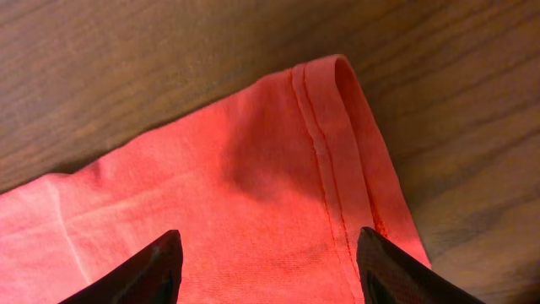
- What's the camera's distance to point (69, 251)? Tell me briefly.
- About 0.159 meters from the camera.
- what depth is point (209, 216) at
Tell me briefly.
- Depth: 0.135 meters.
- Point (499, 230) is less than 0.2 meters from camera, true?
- Yes
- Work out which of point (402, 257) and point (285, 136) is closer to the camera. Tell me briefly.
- The nearer one is point (402, 257).
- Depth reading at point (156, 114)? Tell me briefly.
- Somewhere near 0.139 meters.
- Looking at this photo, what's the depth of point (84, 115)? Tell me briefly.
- 0.151 meters from the camera.
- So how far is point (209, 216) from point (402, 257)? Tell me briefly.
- Looks like 0.090 meters.
